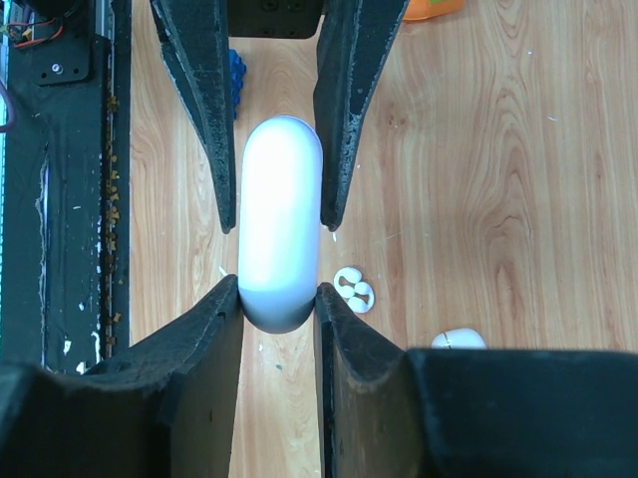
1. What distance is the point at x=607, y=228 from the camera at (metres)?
0.377 m or so.
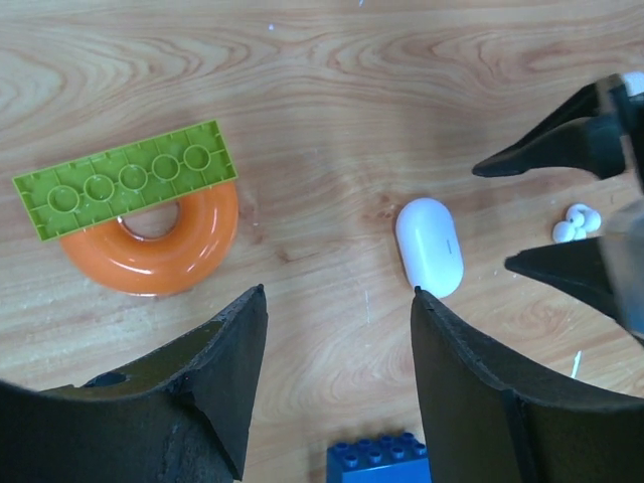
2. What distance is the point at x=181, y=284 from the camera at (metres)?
0.245 m or so.
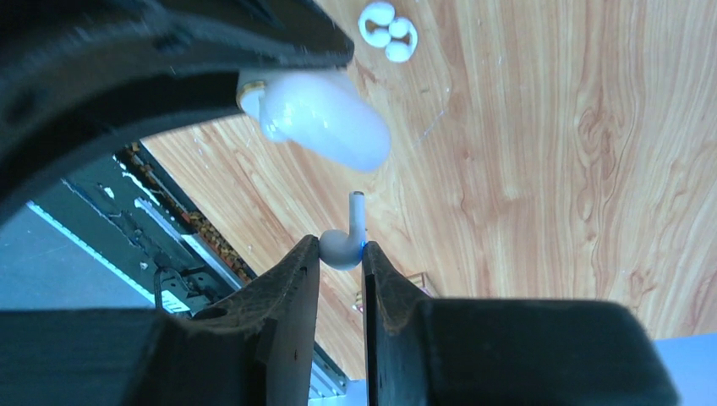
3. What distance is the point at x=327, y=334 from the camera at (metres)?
0.516 m or so.
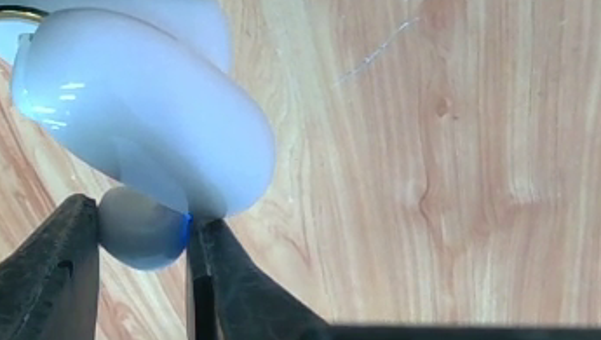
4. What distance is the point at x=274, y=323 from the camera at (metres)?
0.086 m or so.
